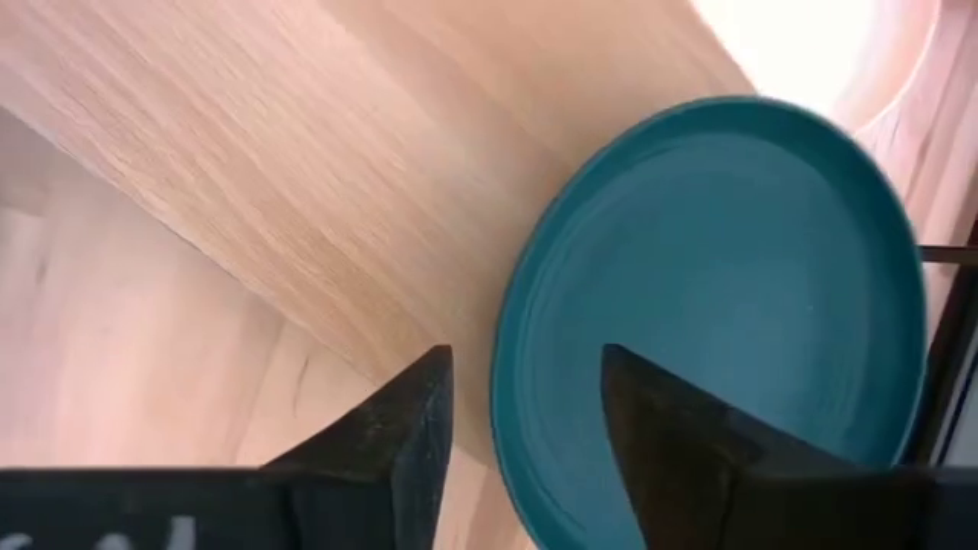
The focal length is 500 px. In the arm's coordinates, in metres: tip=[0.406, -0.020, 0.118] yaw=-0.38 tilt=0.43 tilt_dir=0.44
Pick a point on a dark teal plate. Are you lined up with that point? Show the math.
Dark teal plate: pixel (722, 257)
Going straight down, the gripper lands at: (451, 315)
Error right in the picture ~ 0.105 m
Error up in the picture ~ 0.023 m
Picture right, in the arm's axes = (cos(yaw), sin(yaw)) = (cos(-0.38), sin(-0.38)) = (0.929, -0.371)
Picture up, in the arm's axes = (-sin(yaw), cos(yaw)) = (0.371, 0.929)
Move = error right * picture right + error up * picture up = 0.105 * (0.929, -0.371) + 0.023 * (0.371, 0.929) = (0.106, -0.018) m
New position = tip + move = (0.406, -0.020) + (0.106, -0.018) = (0.512, -0.038) m
Distance to move = sqrt(0.106**2 + (-0.018)**2) = 0.108 m
Lined up (within 0.02 m)? 0.108 >= 0.02, so no
